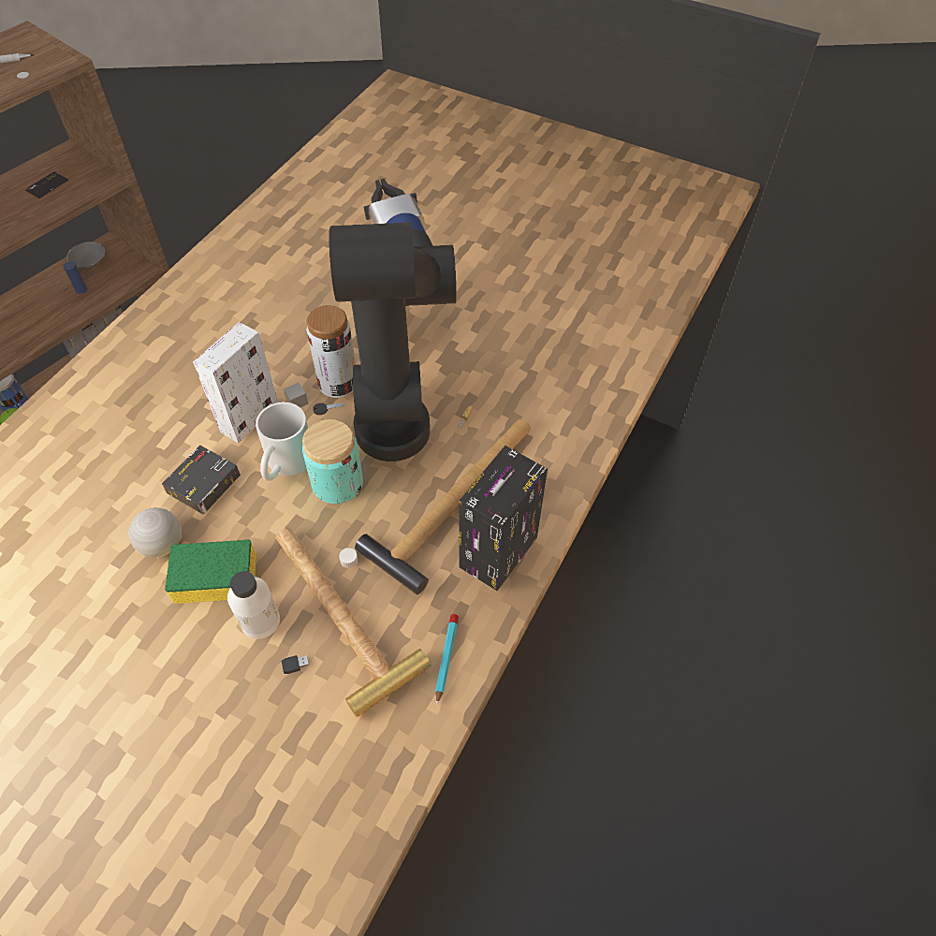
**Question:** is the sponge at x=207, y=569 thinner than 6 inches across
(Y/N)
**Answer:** Y.

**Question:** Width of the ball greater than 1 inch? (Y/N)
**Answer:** Y.

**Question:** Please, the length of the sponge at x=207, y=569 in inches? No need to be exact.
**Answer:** 4

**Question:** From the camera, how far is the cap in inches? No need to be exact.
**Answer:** 45

